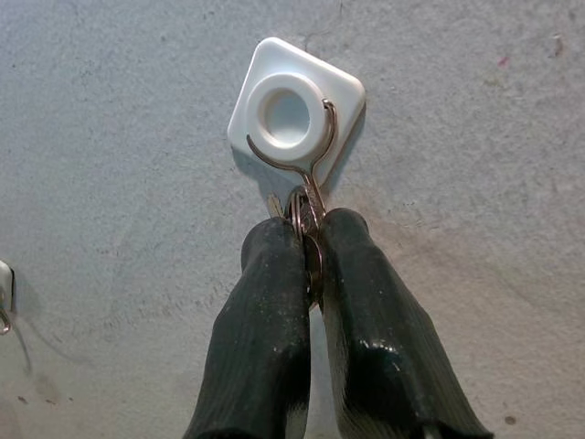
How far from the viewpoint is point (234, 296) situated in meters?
0.069

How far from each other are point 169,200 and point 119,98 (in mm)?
47

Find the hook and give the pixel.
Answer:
[315, 178]

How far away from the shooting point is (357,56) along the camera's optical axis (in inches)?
4.47

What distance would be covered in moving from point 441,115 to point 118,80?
12.7cm

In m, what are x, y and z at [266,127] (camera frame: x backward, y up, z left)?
(-0.126, 0.029, 0.009)

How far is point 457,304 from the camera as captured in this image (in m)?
0.129

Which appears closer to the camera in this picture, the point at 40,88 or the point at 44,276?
the point at 40,88

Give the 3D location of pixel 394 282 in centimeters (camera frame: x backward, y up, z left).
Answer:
(-7.0, -1.3, -1.9)

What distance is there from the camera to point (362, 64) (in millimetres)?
114

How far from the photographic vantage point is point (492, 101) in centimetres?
10.5

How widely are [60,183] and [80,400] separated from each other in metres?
0.154

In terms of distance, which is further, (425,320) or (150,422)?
(150,422)

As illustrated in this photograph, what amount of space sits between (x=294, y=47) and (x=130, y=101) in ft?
0.254

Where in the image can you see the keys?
(306,247)

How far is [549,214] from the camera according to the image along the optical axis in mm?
109

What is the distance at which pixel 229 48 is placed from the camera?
5.07 inches

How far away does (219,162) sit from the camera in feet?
0.476
